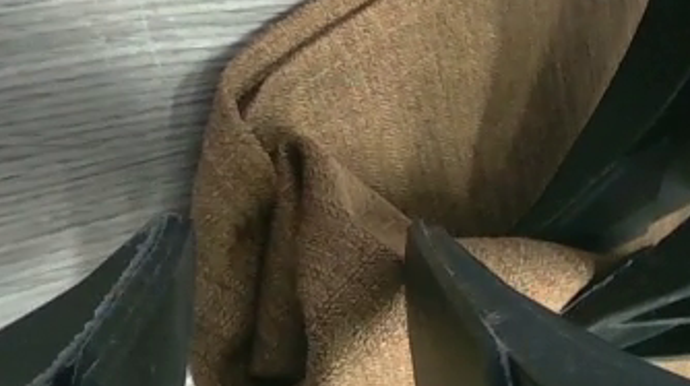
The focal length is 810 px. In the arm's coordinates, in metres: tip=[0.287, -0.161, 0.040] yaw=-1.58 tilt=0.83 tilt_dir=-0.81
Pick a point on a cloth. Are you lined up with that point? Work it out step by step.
Cloth: at (430, 85)
Spot straight below the gripper: (237, 206)
Offset right in the image ≈ 0.063 m
Offset up in the image ≈ 0.013 m
Image right, in the arm's axes = (cos(yaw), sin(yaw)) = (cos(-1.58), sin(-1.58)) = (-0.009, -1.000)
Image up, in the arm's axes = (-sin(yaw), cos(yaw)) = (1.000, -0.009)
Move = offset right * image right + offset up * image up = 0.063 * (-0.009, -1.000) + 0.013 * (1.000, -0.009) = (0.012, -0.063) m
Target = tip + move = (0.287, -0.161) + (0.012, -0.063) = (0.299, -0.224) m
Distance to move = sqrt(0.012^2 + (-0.063)^2) = 0.064 m
Lined up (within 0.02 m)? 0.064 >= 0.02, so no
